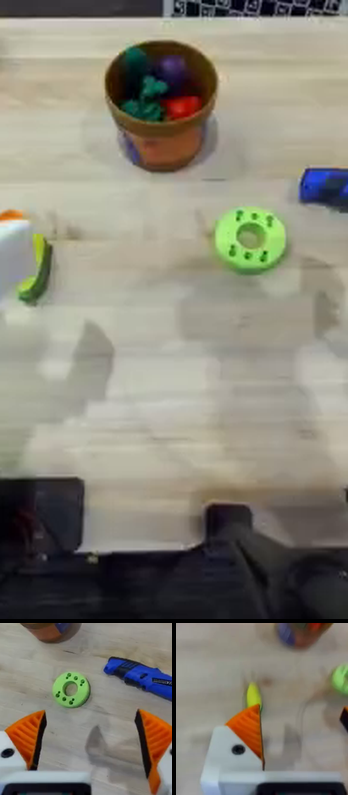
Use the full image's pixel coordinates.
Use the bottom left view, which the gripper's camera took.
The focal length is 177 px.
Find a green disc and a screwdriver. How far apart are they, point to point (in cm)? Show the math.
Green disc: pixel (71, 690), depth ≈ 44.1 cm
Screwdriver: pixel (151, 679), depth ≈ 37.4 cm
Offset in the image plane ≈ 17.4 cm
Depth offset = 44.1 − 37.4 = 6.7 cm
Total distance = √(offset in the image plane² + depth offset²) = √(17.4² + 6.7²) = 18.6 cm
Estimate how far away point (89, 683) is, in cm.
43.9
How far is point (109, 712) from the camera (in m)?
0.417
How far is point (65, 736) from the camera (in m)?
0.425
